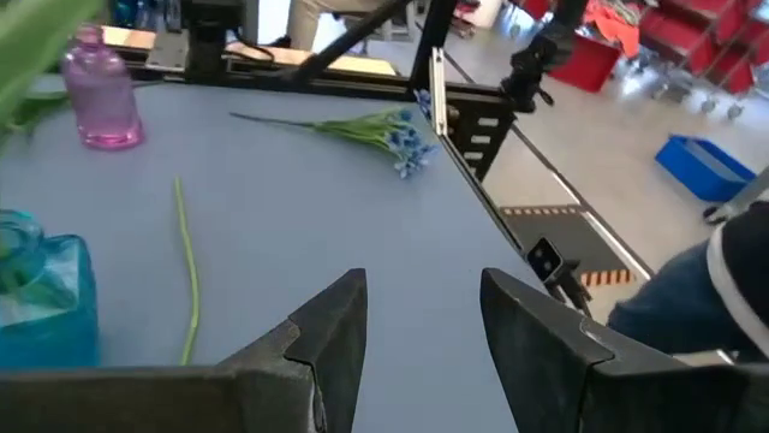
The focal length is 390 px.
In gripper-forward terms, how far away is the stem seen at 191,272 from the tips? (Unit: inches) 8.9 in
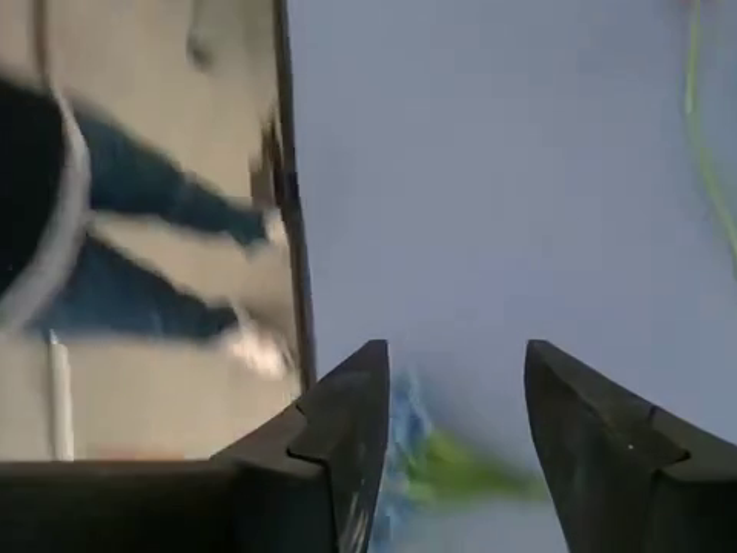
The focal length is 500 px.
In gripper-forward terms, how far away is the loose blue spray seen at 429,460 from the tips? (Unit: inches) 9.3 in
